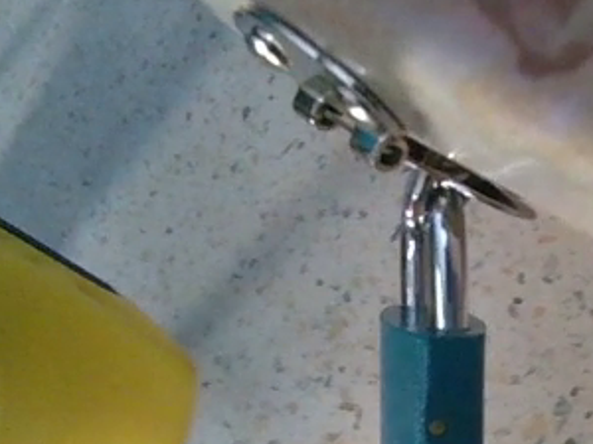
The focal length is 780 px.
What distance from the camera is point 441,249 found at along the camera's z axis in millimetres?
82

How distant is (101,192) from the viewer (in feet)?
0.872

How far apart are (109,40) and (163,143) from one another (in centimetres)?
7.1

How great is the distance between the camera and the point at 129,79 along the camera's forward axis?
27.7 centimetres

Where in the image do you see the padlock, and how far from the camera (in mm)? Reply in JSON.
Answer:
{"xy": [431, 431], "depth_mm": 79}

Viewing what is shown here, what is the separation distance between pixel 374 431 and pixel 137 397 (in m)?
0.051

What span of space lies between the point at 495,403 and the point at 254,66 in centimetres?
12.8

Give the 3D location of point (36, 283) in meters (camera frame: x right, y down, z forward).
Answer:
(-0.039, 0.010, 0.126)

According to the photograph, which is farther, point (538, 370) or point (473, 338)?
point (538, 370)

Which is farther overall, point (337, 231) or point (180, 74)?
point (180, 74)

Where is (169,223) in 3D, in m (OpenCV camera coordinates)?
(-0.035, 0.001, 0.230)

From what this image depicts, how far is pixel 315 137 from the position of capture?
194 millimetres

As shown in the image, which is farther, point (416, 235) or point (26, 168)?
point (26, 168)

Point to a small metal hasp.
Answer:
[477, 188]

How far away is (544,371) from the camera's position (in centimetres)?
12.6

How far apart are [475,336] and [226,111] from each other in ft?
0.515

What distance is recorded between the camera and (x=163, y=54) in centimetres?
26.6

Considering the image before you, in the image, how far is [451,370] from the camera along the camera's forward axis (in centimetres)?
8.0

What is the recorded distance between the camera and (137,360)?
4.81 inches
